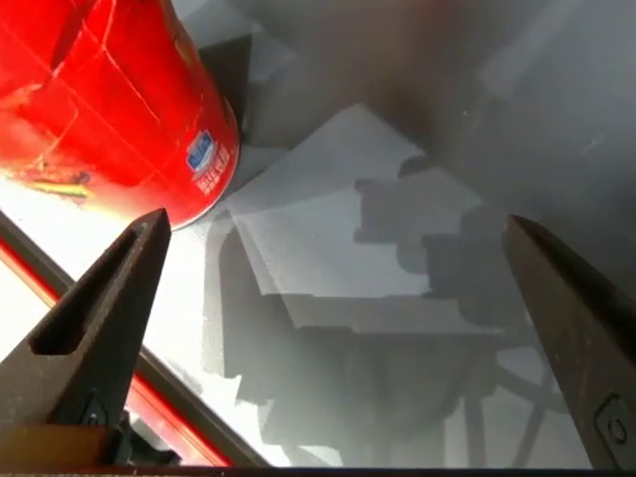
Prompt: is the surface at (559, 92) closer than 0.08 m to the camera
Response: No

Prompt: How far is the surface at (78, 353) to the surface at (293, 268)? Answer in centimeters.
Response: 9.7 cm

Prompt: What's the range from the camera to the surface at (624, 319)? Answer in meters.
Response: 0.083 m

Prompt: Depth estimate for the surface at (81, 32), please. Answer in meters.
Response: 0.066 m

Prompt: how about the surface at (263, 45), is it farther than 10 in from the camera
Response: No

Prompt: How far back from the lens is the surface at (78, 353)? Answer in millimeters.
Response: 73 mm

